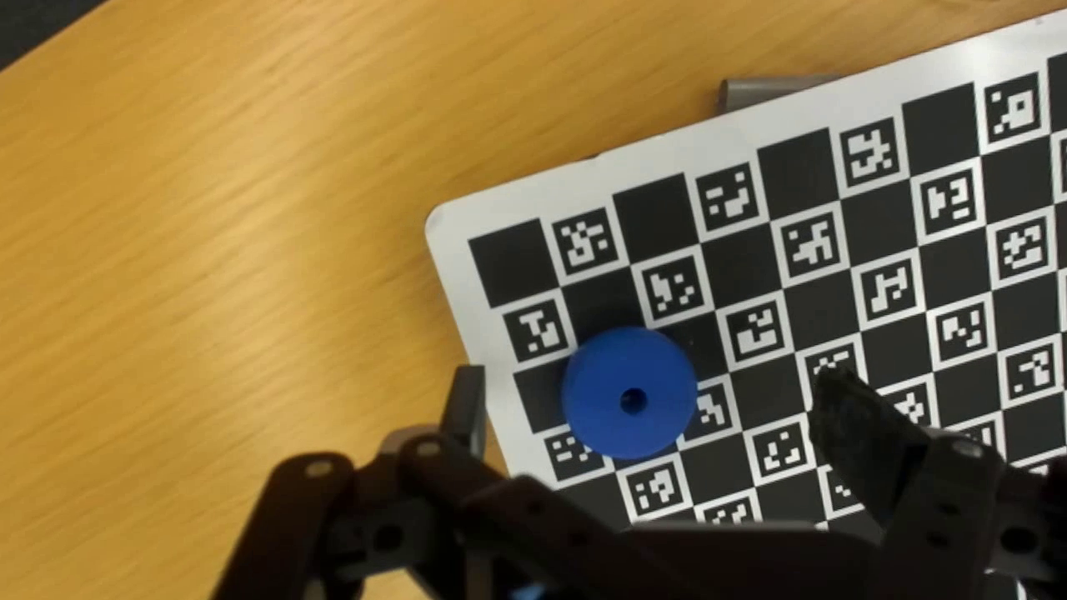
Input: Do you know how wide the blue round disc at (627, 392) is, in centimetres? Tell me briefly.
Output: Looks like 3.7 cm.
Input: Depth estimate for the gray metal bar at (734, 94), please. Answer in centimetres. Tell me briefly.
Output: Somewhere near 17.0 cm.
